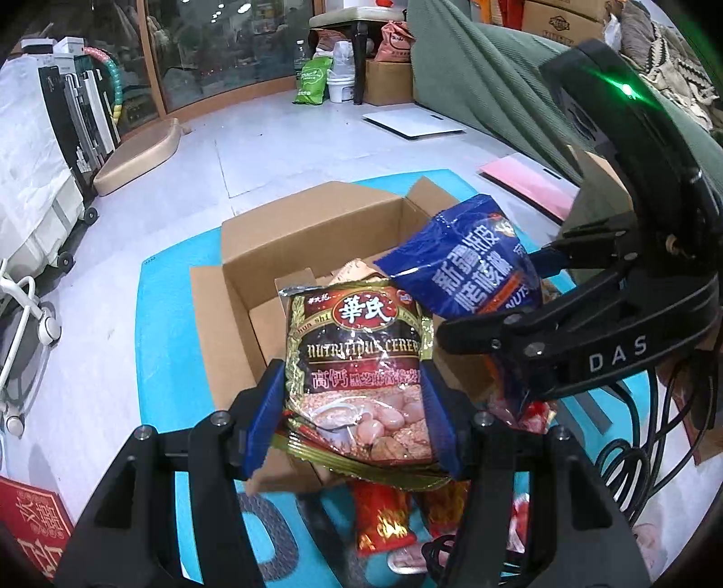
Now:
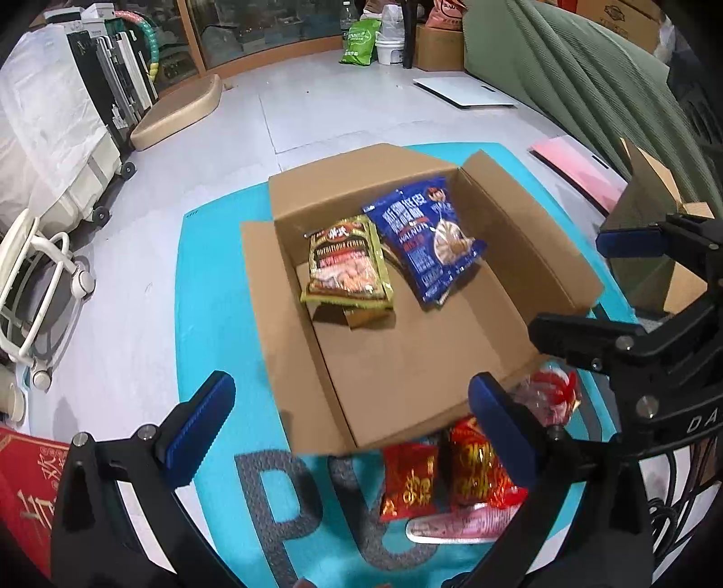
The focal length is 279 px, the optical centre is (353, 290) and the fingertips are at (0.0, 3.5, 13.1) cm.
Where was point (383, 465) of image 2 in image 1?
[354, 501]
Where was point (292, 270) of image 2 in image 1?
[244, 314]
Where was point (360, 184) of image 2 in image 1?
[306, 223]
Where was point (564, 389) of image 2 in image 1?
[535, 402]
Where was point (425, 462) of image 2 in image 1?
[397, 495]
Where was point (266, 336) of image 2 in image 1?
[215, 382]
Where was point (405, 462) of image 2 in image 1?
[375, 496]
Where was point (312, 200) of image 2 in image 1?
[260, 242]
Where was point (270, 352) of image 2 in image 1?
[217, 396]
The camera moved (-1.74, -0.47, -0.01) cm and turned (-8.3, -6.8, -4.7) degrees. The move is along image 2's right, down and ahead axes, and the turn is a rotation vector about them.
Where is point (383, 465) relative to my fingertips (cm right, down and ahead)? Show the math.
Same point in image 1: (354, 501)
Lens distortion: too large to triangulate
Estimated depth ≈ 22.6 cm
Right of the camera ≈ 2.8 cm
Down from the camera ≈ 16.6 cm
Offset = (right, down, depth) − fingertips = (2.8, 16.6, 22.6) − (0.0, 3.5, 13.1) = (2.8, 13.1, 9.5) cm
Between the fingers? no
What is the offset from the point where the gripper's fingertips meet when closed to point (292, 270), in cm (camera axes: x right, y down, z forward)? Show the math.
Same point in image 1: (244, 314)
Lens distortion: too large to triangulate
Estimated depth ≈ 29.6 cm
Right of the camera ≈ -6.7 cm
Down from the camera ≈ -2.2 cm
Offset = (right, down, depth) − fingertips = (-6.7, -2.2, 29.6) − (0.0, 3.5, 13.1) = (-6.7, -5.7, 16.5) cm
Between the fingers? no
